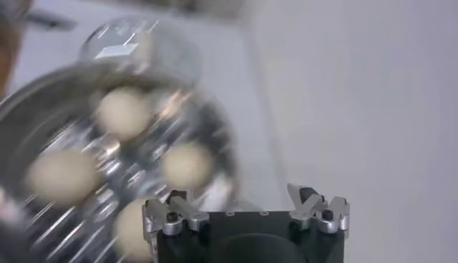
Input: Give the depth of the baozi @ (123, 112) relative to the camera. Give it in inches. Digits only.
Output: 13.8
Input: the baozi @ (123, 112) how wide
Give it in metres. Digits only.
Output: 0.076
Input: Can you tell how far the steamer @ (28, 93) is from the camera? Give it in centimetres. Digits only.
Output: 28.8
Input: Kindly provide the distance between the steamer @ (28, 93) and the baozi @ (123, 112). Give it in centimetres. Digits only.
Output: 11.0
